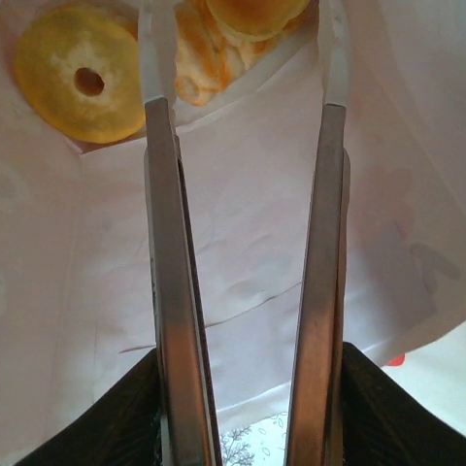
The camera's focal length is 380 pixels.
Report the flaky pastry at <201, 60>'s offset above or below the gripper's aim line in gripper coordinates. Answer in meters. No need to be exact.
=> The up/down move of the end effector in its own frame that lines it up with the flaky pastry at <201, 60> is 0.06 m up.
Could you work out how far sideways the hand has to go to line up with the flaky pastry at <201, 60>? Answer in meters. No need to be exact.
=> 0.03 m left to line up with the flaky pastry at <201, 60>.
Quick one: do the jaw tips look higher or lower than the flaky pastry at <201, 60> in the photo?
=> In the photo, the jaw tips appear lower than the flaky pastry at <201, 60>.
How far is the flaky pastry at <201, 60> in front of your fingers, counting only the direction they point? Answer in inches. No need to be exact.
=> 7 in ahead.
